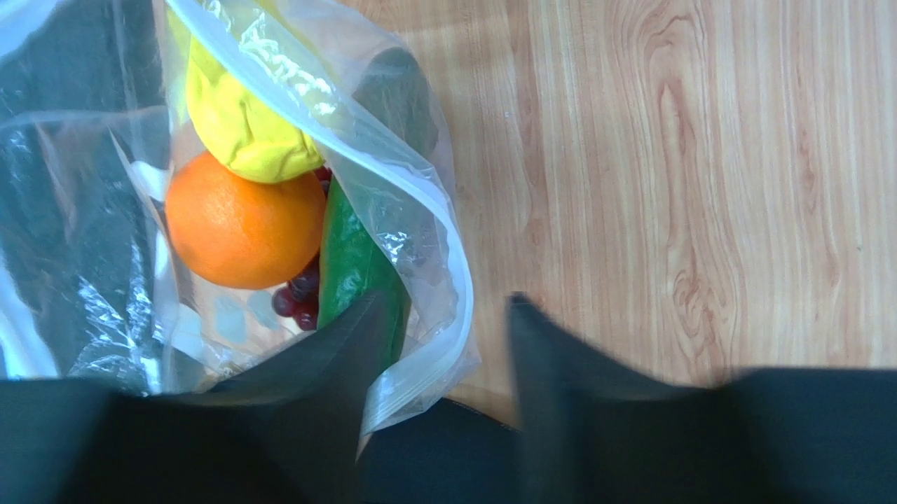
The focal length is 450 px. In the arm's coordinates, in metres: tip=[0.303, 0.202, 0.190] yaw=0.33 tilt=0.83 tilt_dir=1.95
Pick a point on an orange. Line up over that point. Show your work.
Orange: at (244, 225)
Going straight down, the gripper lands at: (457, 261)
Error right in the picture: about -0.091 m
Error up in the picture: about 0.027 m
Picture right, in the arm's axes = (cos(yaw), sin(yaw)) = (cos(0.33), sin(0.33)) = (0.946, 0.324)
Picture up, in the arm's axes = (-sin(yaw), cos(yaw)) = (-0.324, 0.946)
Move = error right * picture right + error up * picture up = -0.091 * (0.946, 0.324) + 0.027 * (-0.324, 0.946) = (-0.095, -0.004) m
Target = tip + move = (0.303, 0.202) + (-0.095, -0.004) = (0.208, 0.198) m
Length of the move = sqrt((-0.095)^2 + (-0.004)^2) = 0.095 m
Lined up before moving (within 0.02 m)? 0.095 >= 0.02, so no
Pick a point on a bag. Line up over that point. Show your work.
Bag: at (110, 316)
Going straight down, the gripper lands at: (457, 261)
Error right in the picture: about -0.275 m
Error up in the picture: about -0.044 m
Picture right, in the arm's axes = (cos(yaw), sin(yaw)) = (cos(0.33), sin(0.33)) = (0.946, 0.324)
Picture up, in the arm's axes = (-sin(yaw), cos(yaw)) = (-0.324, 0.946)
Move = error right * picture right + error up * picture up = -0.275 * (0.946, 0.324) + (-0.044) * (-0.324, 0.946) = (-0.246, -0.131) m
Target = tip + move = (0.303, 0.202) + (-0.246, -0.131) = (0.057, 0.071) m
Length of the move = sqrt((-0.246)^2 + (-0.131)^2) = 0.279 m
Lined up before moving (within 0.02 m)? 0.279 >= 0.02, so no
